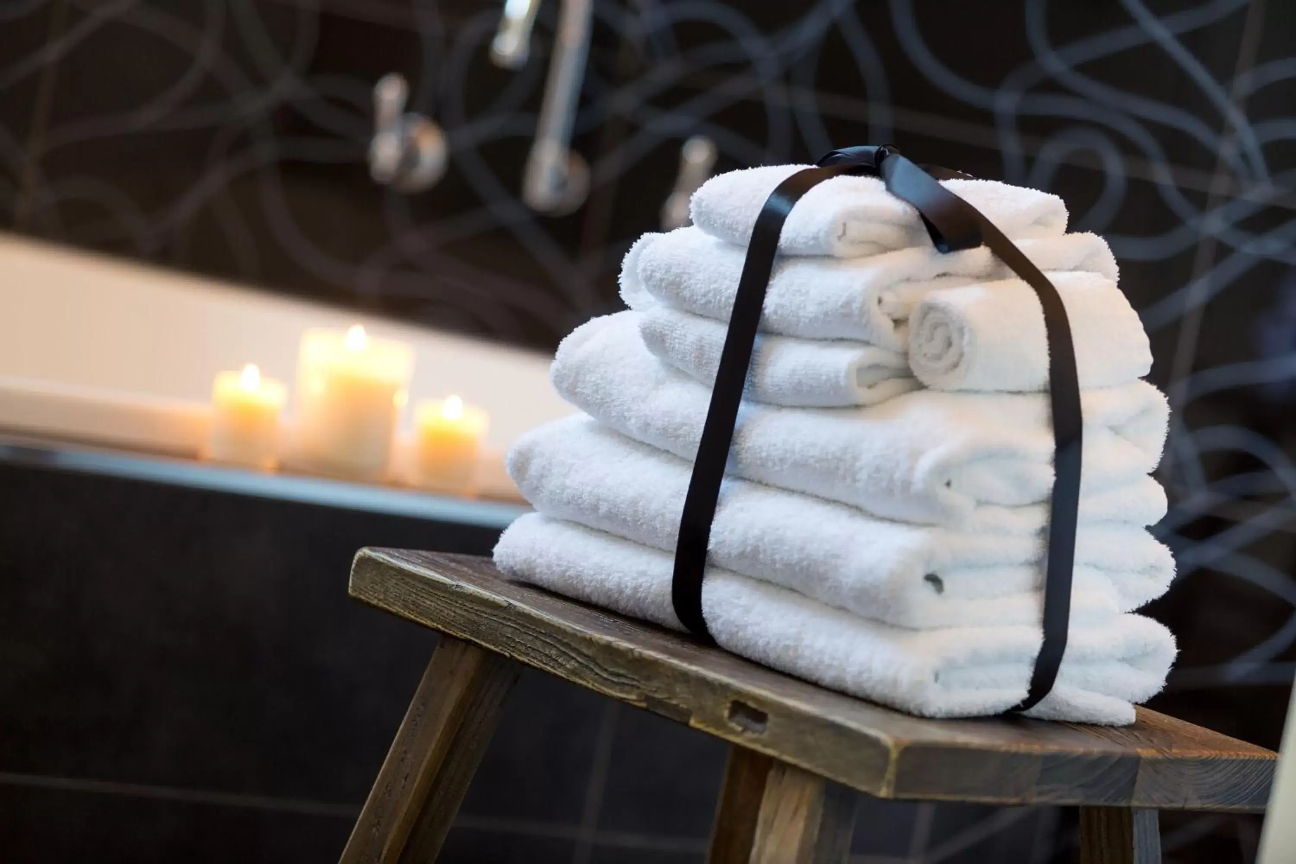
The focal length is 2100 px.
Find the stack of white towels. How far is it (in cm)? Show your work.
Position in the image: (863, 456)
Endpoints: (552, 373), (1169, 554)
Span in the image = sqrt((1169 - 552)**2 + (554 - 373)**2) = 643 px
Real span ~ 30.2 cm
Depth = focal length * real span / span in the image = 2100 * 30.2 / 643 = 98.6 cm
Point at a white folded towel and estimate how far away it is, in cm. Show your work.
Position in the image: (848, 637)
Endpoints: (495, 560), (1159, 689)
Span in the image = sqrt((1159 - 495)**2 + (689 - 560)**2) = 676 px
Real span ~ 31.8 cm
Depth = focal length * real span / span in the image = 2100 * 31.8 / 676 = 98.8 cm
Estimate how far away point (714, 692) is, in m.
0.917
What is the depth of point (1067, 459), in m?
0.962
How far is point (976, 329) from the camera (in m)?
0.934
